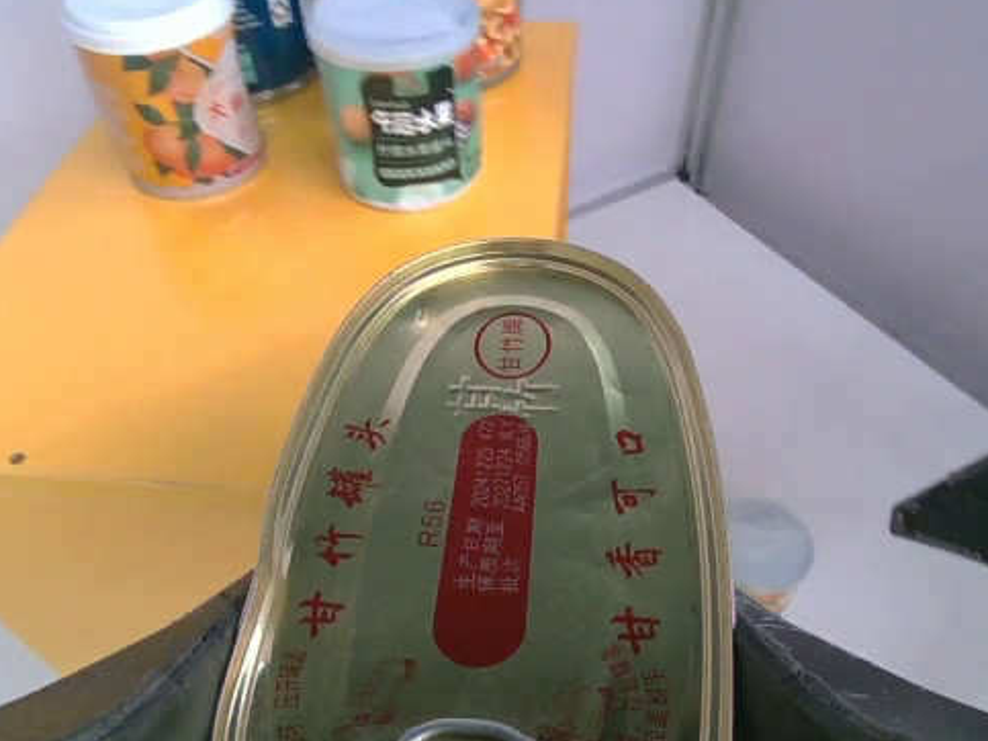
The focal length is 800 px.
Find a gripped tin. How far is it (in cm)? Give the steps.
Pixel: (475, 721)
Edge pixels: (248, 605), (731, 605)
Apparent size = 731 - 248 = 483 px
Real size ≈ 7.0 cm
Distance from the camera = focal length * real size / apparent size = 800 * 7.0 / 483 = 11.6 cm
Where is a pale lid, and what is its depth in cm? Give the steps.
Pixel: (111, 21)
Edge pixels: (64, 22), (223, 22)
Apparent size = 223 - 64 = 159 px
Real size ≈ 6.0 cm
Distance from the camera = focal length * real size / apparent size = 800 * 6.0 / 159 = 30.2 cm
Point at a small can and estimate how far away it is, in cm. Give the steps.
Pixel: (156, 52)
Edge pixels: (97, 102), (240, 69)
Apparent size = sqrt((240 - 97)^2 + (102 - 69)^2) = 147 px
Real size ≈ 6.0 cm
Distance from the camera = focal length * real size / apparent size = 800 * 6.0 / 147 = 32.7 cm
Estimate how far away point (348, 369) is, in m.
0.15
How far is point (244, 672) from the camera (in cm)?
11.0
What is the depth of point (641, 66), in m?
0.86
